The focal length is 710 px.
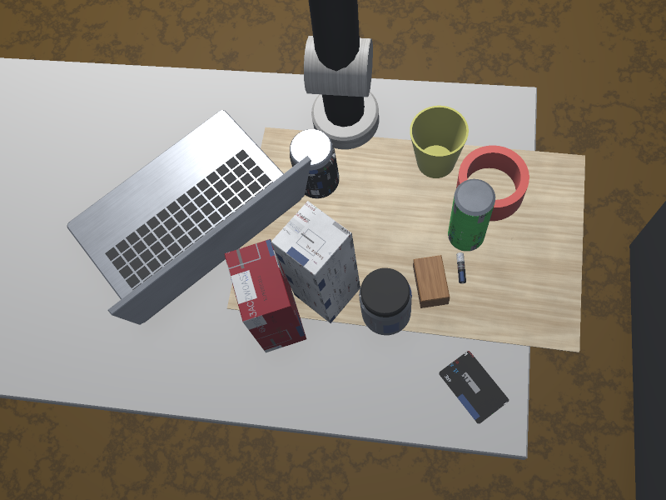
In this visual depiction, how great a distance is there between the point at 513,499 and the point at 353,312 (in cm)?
73.6

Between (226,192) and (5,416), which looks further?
(5,416)

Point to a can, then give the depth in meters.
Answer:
(470, 214), 0.915 meters

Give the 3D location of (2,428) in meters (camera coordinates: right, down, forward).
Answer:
(-0.762, 0.412, 1.645)

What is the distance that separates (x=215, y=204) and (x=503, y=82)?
42.02 inches

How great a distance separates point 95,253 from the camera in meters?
1.072

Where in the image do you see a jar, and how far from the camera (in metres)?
(385,301), 0.915 metres

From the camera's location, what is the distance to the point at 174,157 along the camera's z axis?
44.16 inches

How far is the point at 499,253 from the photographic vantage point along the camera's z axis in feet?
3.380

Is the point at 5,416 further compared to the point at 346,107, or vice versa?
the point at 5,416

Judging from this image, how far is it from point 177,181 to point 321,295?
1.154 ft

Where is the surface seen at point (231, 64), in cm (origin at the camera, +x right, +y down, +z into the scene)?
(-28.1, -51.0, 196.2)

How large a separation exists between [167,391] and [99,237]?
0.263 meters

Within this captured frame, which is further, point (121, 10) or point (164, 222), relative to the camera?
point (121, 10)

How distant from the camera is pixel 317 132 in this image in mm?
1007

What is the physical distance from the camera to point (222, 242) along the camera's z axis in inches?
37.02

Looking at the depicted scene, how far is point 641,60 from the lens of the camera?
73.07 inches

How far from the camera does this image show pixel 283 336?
3.148 feet

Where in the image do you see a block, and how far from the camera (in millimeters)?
(430, 282), 988 millimeters

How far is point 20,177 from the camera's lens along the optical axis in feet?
3.768
